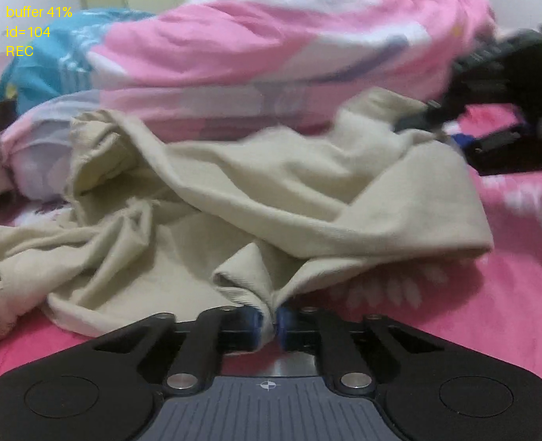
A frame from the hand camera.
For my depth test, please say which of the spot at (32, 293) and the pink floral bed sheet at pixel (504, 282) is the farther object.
pink floral bed sheet at pixel (504, 282)

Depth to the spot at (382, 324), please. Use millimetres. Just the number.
91

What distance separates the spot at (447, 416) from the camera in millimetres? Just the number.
44

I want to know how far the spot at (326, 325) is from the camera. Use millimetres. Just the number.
93

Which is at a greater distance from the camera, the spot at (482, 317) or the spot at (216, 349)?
spot at (482, 317)

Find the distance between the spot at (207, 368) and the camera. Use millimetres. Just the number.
68

